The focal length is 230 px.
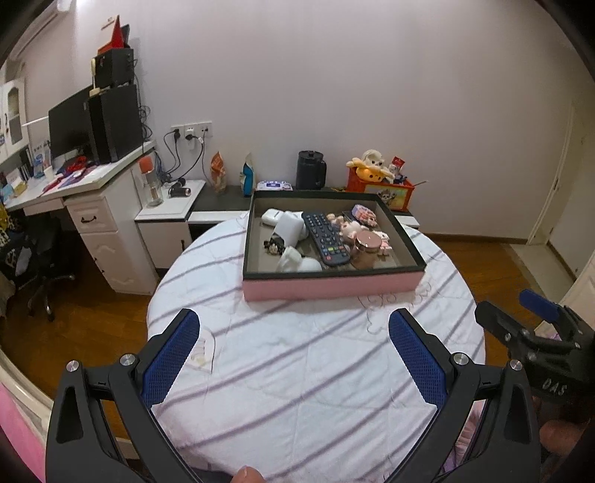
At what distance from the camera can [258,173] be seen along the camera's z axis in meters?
1.245

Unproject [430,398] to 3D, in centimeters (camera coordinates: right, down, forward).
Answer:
(5.3, 5.9, 6.1)

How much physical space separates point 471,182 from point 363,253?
64.24 inches

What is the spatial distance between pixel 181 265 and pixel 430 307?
42.6cm

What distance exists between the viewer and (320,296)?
327 mm

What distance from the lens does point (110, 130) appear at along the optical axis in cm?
68.8

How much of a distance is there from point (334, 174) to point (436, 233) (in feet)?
3.372

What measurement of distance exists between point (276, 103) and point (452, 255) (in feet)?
5.425

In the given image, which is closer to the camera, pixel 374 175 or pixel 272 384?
pixel 272 384

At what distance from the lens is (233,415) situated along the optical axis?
0.636ft

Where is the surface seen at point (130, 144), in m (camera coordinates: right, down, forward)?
(-0.812, -0.504, 0.864)

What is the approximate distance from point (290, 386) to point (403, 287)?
0.233 metres

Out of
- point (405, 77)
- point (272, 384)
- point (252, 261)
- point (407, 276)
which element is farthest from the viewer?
point (405, 77)

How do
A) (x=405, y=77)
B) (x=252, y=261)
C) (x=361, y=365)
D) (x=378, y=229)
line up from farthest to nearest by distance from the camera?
(x=405, y=77), (x=378, y=229), (x=252, y=261), (x=361, y=365)

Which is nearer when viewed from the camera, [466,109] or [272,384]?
[272,384]

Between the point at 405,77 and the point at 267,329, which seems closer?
the point at 267,329

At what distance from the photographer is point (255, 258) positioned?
0.386 meters

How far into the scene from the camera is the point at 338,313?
0.314 metres

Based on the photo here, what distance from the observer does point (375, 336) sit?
283mm

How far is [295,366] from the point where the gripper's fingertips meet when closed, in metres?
0.163

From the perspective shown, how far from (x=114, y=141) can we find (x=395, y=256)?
117.6 centimetres

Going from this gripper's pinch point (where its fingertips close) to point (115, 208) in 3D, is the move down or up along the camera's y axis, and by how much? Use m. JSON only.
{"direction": "up", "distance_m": 0.190}

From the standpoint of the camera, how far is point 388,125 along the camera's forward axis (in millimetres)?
1079

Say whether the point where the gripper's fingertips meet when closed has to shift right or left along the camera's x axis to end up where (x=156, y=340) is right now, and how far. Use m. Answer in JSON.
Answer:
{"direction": "left", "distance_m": 0.056}

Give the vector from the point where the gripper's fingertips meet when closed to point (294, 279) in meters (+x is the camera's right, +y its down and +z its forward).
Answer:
(0.004, 0.011, 0.173)

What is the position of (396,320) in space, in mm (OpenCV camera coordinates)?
(52, 37, 101)

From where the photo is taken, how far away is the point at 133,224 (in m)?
0.936
